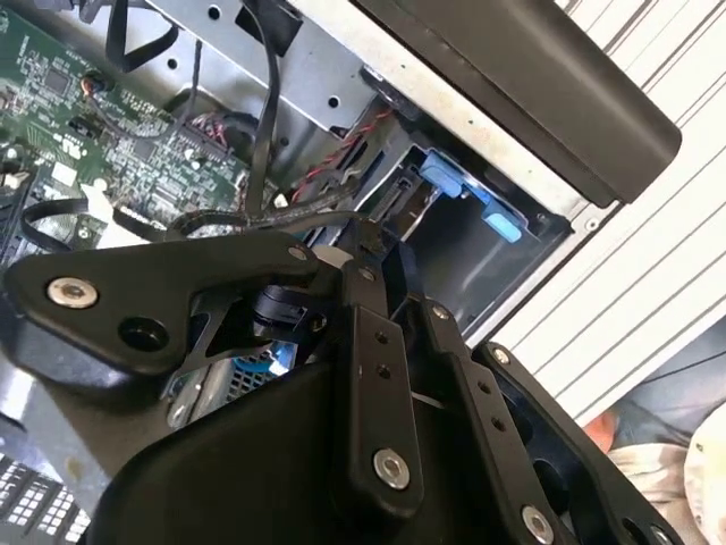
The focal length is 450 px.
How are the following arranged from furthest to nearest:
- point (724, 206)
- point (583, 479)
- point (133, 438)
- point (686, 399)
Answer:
point (686, 399), point (724, 206), point (583, 479), point (133, 438)

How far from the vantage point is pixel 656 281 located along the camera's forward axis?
378 millimetres

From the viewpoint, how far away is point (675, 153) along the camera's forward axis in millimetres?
154

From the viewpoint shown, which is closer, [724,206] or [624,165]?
[624,165]

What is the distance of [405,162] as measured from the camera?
0.171 metres

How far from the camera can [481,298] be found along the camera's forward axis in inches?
8.05

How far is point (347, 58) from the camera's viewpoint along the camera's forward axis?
0.198 m

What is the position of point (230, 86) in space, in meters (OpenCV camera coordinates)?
(-0.084, -0.118, 0.285)

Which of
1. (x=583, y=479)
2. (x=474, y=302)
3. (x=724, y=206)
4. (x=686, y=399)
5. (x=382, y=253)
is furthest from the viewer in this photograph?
(x=686, y=399)

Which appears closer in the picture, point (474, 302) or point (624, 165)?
point (624, 165)

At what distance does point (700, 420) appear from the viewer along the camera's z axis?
2.215ft

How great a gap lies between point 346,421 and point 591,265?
356 mm

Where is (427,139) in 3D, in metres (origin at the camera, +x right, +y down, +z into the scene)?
(0.024, -0.050, 0.168)

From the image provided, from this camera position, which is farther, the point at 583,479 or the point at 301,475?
the point at 583,479

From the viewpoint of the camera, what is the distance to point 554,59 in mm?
138

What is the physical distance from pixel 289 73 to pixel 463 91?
0.093 meters

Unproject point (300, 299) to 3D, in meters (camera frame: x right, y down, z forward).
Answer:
(-0.015, 0.006, 0.105)

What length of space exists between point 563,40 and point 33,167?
1.038ft

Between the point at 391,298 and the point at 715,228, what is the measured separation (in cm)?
35.4

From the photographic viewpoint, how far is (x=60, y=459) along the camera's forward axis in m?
0.063

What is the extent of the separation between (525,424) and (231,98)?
0.265 metres

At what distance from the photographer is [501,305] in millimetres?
184

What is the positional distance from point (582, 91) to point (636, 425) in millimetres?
723
